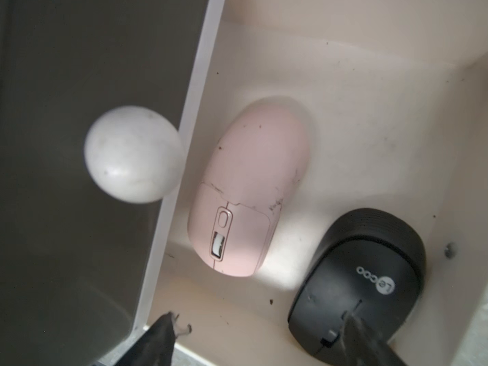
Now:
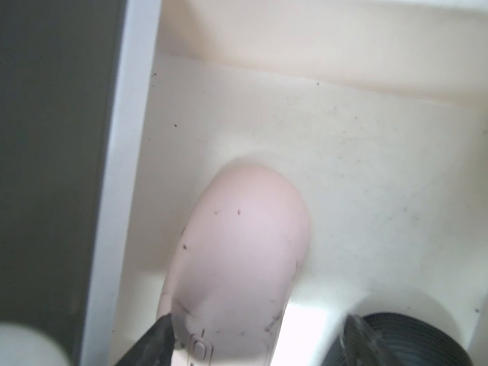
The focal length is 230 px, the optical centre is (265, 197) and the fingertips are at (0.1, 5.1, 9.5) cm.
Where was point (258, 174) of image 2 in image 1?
[277, 108]
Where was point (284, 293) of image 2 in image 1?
[286, 187]
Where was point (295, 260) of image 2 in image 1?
[296, 167]
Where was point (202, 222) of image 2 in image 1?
[233, 132]
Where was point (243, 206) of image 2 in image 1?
[264, 124]
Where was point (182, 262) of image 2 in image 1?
[217, 157]
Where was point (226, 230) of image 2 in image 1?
[249, 137]
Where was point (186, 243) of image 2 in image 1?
[221, 146]
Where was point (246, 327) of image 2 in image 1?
[257, 204]
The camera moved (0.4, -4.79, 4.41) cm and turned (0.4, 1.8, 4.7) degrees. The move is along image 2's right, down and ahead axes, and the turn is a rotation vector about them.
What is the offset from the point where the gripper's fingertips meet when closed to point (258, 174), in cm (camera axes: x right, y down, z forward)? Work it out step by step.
Same point in image 1: (277, 108)
Lens distortion: small, but non-square pixels can throw off triangulation
Depth by eye ≈ 11.0 cm
Right of the camera = (x - centre x) × depth / focal length = (258 - 265) × 11.0 / 230 = -0.3 cm
Down from the camera = (y - centre y) × depth / focal length = (174 - 197) × 11.0 / 230 = -1.1 cm
Offset = (right, down, depth) - fingertips = (-0.3, -1.1, 11.0) - (0.1, 5.1, 9.5) = (-0.4, -6.2, 1.5) cm
Is that point where the fingertips would close? no
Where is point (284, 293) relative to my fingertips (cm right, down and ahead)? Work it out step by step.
Same point in image 1: (286, 187)
Lens distortion: small
With the camera's turn undone = (286, 187) rotated by (-0.4, -1.8, -4.7) degrees = (278, 187)
Parallax in y = 187 - 293 = -106 px
Pixels from centre = 187 - 197 = -10 px
Depth = (focal length × move down - pixels from centre × move ahead) / parallax = (230 × (-4.79) - (-10) × 4.41) / (-106) = (-1101.7 - (-44.1)) / (-106) = -1057.6 / (-106) = 10.0 cm
Right of the camera ≈ 0.8 cm
Down from the camera ≈ 3.9 cm
Offset = (right, down, depth) - fingertips = (0.8, 3.9, 10.0) - (0.1, 5.1, 9.5) = (0.7, -1.2, 0.5) cm
Is that point where the fingertips would close? maybe
